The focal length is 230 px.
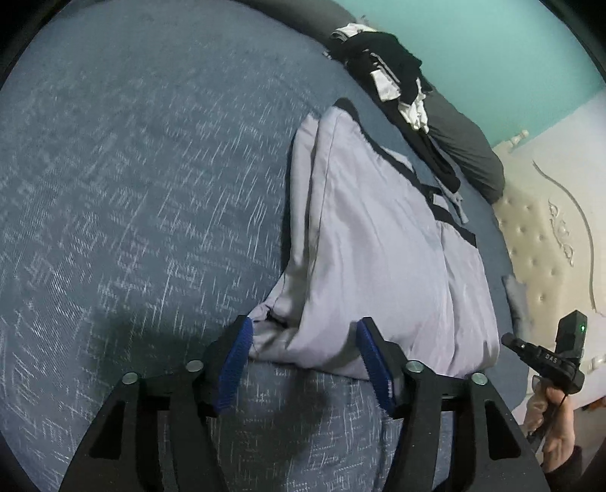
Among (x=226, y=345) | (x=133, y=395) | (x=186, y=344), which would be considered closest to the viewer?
(x=133, y=395)

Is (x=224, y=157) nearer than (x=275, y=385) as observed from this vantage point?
No

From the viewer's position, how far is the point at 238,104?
8.35 inches

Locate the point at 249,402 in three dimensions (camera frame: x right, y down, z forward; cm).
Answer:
(-3.3, 9.0, 12.1)

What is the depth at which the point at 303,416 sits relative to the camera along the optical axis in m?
0.135

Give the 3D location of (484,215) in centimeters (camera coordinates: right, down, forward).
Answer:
(92.4, -21.0, 92.5)

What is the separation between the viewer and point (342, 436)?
5.67 inches

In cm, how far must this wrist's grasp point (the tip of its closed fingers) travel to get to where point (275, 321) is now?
2.9

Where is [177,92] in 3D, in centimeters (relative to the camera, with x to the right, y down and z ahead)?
(-13.0, -16.7, 17.0)

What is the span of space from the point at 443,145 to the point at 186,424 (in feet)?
3.816

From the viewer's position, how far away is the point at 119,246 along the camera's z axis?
0.353 ft

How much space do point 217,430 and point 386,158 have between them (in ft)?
1.165

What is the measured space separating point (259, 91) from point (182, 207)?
0.210 meters

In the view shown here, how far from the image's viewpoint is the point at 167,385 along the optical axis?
0.065 m

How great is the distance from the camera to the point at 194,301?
0.126m

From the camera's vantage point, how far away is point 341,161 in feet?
0.663

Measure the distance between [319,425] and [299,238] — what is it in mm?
141

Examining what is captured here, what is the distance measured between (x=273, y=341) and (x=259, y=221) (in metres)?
0.090

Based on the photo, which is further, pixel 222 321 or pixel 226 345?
pixel 222 321

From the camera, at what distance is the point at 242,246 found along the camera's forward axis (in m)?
0.161

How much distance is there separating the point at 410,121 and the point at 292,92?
0.475m

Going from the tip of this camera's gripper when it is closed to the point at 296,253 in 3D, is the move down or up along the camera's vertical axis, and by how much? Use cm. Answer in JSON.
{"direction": "up", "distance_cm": 3.7}

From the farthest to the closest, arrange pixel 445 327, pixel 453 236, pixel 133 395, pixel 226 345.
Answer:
pixel 453 236
pixel 445 327
pixel 226 345
pixel 133 395

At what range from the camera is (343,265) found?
0.153 meters

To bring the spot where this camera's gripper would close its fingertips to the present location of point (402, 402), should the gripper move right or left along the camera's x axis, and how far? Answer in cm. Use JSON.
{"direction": "right", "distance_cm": 3.3}

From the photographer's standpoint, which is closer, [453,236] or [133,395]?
[133,395]

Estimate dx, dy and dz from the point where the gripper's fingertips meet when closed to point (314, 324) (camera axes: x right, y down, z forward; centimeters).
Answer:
(0.6, 0.5, 0.2)
